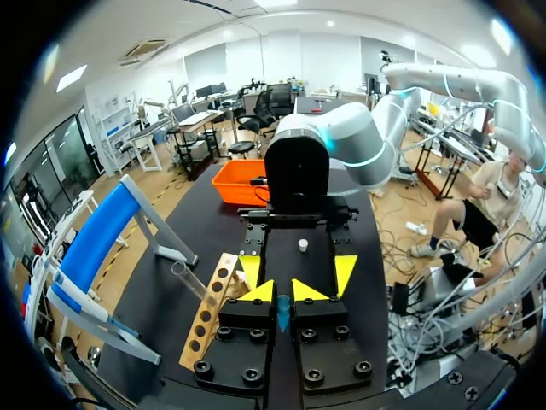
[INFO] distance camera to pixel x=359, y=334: 28.3 cm.
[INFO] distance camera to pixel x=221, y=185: 52.6 cm.
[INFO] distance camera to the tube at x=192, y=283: 20.7 cm.
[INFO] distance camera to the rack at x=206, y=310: 26.1 cm.
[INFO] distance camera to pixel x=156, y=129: 213.0 cm.
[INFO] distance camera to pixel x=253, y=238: 18.6 cm.
